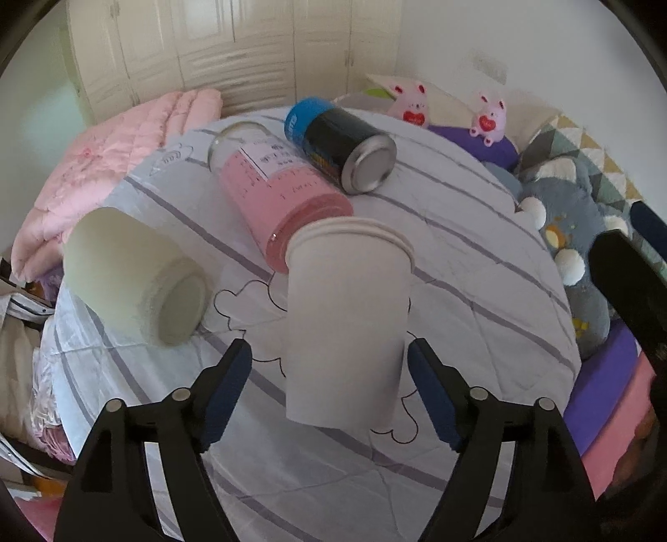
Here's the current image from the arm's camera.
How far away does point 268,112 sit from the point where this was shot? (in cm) about 34.1 cm
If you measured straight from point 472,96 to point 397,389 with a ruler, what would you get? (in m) about 1.556 m
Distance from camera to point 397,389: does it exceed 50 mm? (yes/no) yes
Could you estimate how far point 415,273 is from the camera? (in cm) about 19.0 cm
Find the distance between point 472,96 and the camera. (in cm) about 99.5 cm
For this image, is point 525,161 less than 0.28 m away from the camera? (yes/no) no
